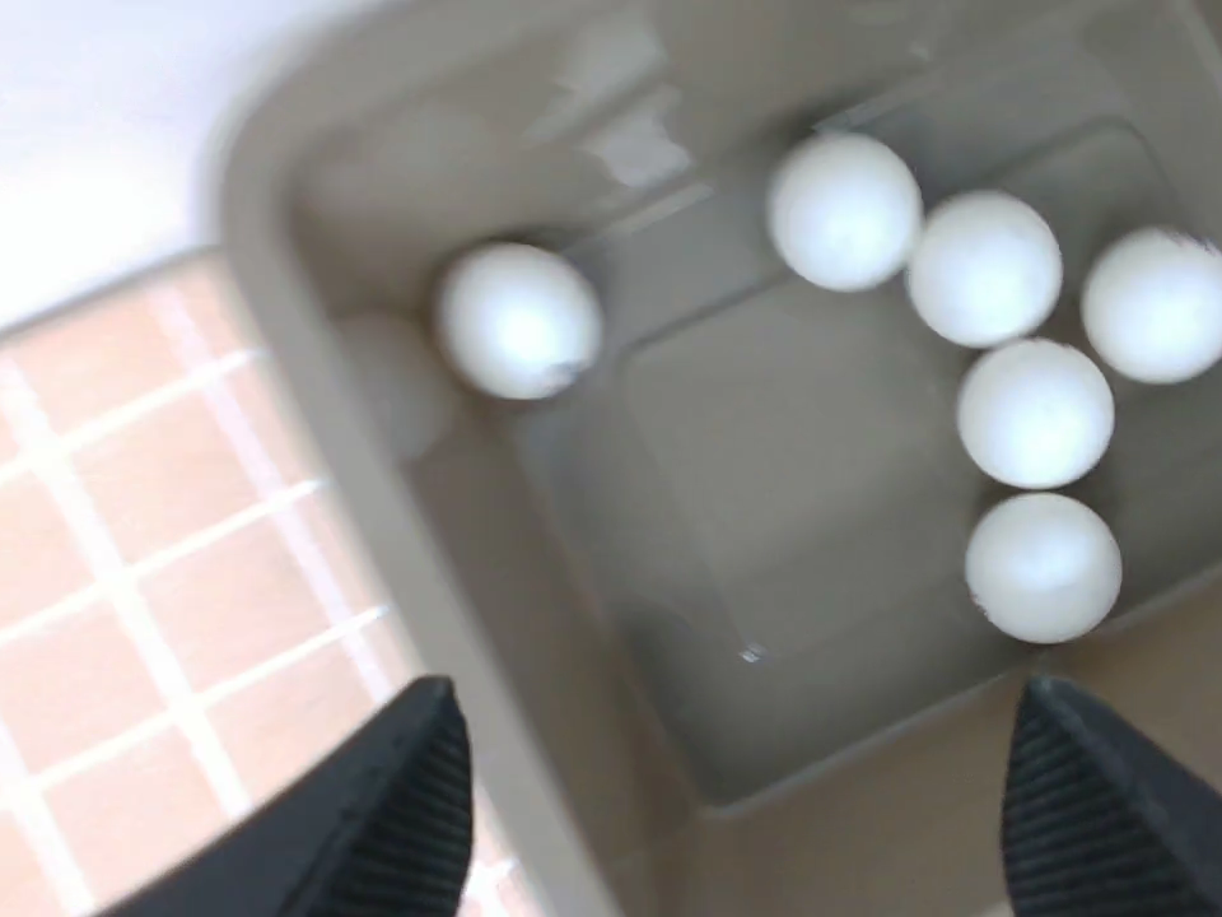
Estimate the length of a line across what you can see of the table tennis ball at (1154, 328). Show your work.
True size ≈ 4.0 cm
Endpoints: (1137, 380), (1185, 236)
Size in the image = √((1185 − 1137)² + (380 − 236)²) = 152 px
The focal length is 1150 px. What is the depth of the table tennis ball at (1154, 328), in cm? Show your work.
Depth = focal length × true size ÷ size in the image = 1150 × 4.0 ÷ 152 = 30.3 cm
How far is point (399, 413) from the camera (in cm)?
25.2
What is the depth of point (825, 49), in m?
0.297
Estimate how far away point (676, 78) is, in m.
0.275
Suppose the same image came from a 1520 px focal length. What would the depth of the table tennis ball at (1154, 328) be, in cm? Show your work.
Depth = focal length × true size ÷ size in the image = 1520 × 4.0 ÷ 152 = 40.0 cm
